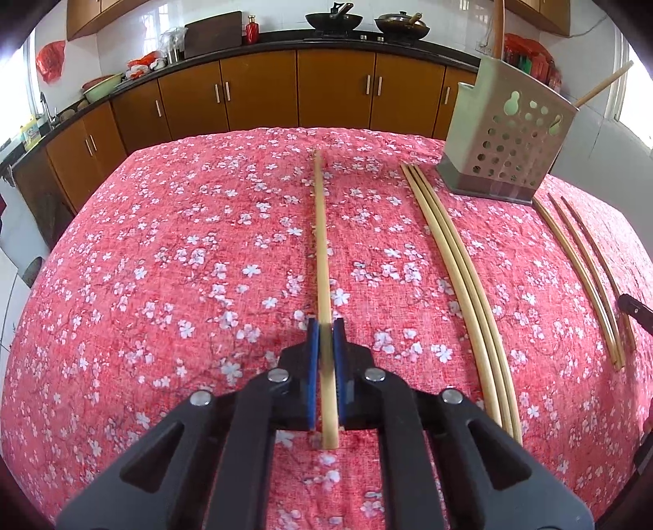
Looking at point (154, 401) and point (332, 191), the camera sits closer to point (154, 401).
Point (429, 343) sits 0.127m from the camera.
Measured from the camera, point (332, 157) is 0.251m away.
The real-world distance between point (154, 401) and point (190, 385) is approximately 0.027m.
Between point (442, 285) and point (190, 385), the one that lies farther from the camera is point (442, 285).
